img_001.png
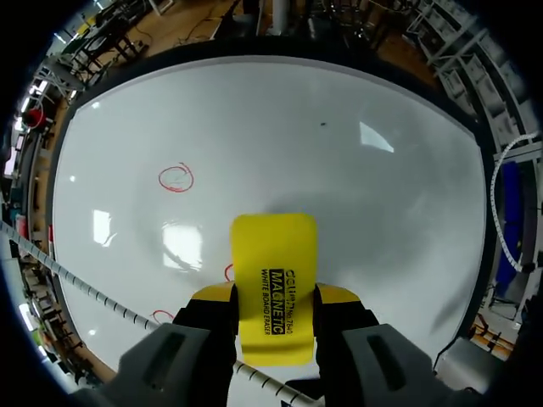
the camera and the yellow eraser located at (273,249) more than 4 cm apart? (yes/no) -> Yes
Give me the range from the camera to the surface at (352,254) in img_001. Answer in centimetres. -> 15.0 cm
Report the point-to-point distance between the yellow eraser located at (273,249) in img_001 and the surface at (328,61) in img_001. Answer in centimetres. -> 22.3 cm
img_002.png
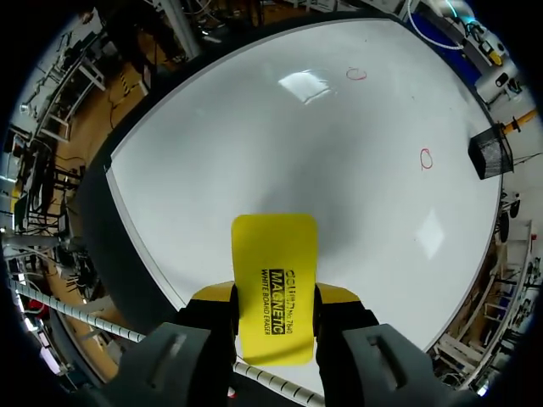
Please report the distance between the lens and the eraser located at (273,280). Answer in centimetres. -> 8.8 cm
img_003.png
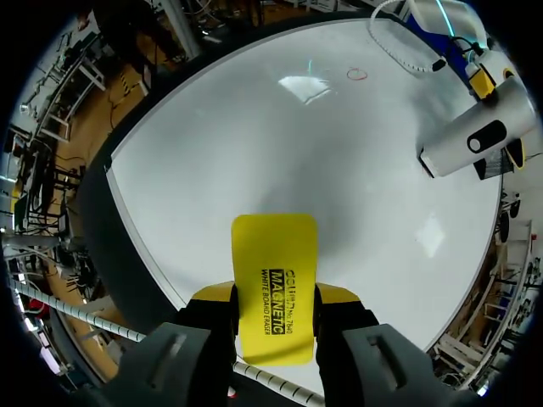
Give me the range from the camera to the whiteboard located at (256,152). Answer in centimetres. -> 17.8 cm
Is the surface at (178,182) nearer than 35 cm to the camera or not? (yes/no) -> Yes
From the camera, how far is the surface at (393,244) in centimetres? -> 16.5 cm
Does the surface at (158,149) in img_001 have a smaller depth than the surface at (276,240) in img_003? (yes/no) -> No
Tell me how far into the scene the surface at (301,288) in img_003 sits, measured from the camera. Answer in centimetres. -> 8.9 cm
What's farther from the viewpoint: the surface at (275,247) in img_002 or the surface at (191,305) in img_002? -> The surface at (275,247) in img_002
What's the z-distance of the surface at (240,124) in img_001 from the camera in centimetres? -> 15.2 cm
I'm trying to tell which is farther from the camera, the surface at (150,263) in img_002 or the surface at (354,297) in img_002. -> The surface at (150,263) in img_002
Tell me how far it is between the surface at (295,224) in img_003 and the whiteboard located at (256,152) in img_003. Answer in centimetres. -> 11.1 cm
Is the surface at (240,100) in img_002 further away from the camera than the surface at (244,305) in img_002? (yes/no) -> Yes
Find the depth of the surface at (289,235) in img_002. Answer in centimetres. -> 9.1 cm
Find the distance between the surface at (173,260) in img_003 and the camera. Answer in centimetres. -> 16.8 cm
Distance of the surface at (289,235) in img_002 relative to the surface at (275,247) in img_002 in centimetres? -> 0.9 cm
